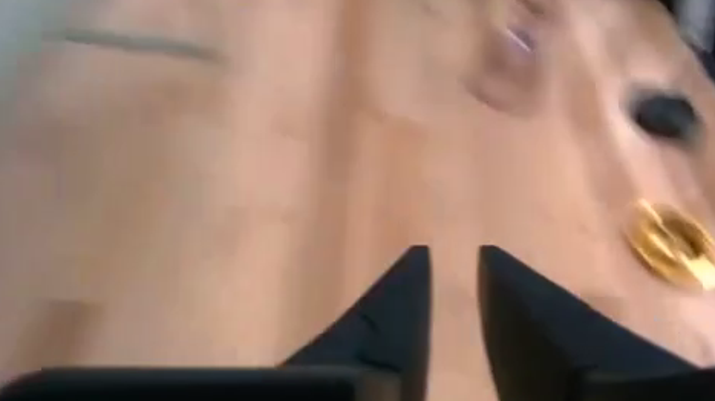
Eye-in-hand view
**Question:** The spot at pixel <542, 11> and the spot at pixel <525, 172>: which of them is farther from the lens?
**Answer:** The spot at pixel <542, 11>

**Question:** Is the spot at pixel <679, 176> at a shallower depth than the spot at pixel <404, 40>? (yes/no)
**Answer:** Yes

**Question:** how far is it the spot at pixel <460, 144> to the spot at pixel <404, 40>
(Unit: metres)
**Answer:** Roughly 0.142 meters

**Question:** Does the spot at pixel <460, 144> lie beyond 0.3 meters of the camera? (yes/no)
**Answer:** Yes

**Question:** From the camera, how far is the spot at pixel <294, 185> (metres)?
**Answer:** Roughly 0.356 meters

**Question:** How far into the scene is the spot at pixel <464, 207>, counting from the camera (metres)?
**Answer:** Roughly 0.357 meters

